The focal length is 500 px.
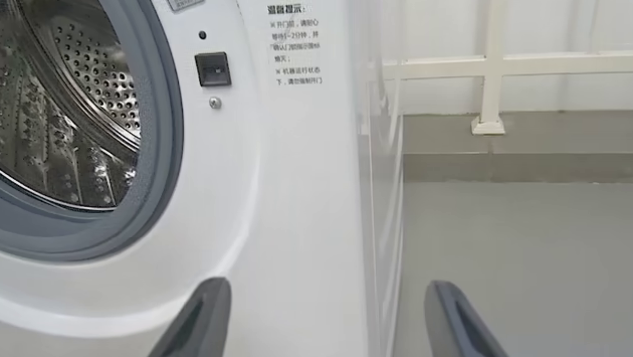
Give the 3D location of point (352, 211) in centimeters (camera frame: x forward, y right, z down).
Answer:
(34.0, 2.5, 2.3)

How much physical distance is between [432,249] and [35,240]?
638mm

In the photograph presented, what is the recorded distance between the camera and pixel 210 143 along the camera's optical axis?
0.36 metres

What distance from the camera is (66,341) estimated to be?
0.47 metres

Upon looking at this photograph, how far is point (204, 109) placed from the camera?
1.131ft

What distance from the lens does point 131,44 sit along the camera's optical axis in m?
0.33

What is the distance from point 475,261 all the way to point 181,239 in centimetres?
57.8

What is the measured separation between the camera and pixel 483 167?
1.03 m

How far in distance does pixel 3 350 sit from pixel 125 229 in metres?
0.24

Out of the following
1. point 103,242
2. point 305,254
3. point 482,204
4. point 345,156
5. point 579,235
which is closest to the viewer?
point 345,156

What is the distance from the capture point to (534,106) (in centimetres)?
114.9

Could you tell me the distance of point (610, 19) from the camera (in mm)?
984

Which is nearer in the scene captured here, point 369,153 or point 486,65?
point 369,153

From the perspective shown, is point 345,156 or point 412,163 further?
point 412,163

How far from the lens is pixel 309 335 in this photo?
40.4 centimetres

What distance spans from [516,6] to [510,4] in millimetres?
13

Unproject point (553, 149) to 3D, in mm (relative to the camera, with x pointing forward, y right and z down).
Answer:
(1003, 481, -59)

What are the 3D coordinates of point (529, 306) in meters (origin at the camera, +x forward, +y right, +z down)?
(0.725, 0.319, 0.191)

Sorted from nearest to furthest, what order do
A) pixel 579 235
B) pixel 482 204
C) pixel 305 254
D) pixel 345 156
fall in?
pixel 345 156 < pixel 305 254 < pixel 579 235 < pixel 482 204

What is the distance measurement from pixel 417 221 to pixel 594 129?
0.46 m

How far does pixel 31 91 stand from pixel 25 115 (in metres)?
0.04

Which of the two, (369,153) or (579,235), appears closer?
(369,153)

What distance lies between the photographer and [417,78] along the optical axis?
1088mm
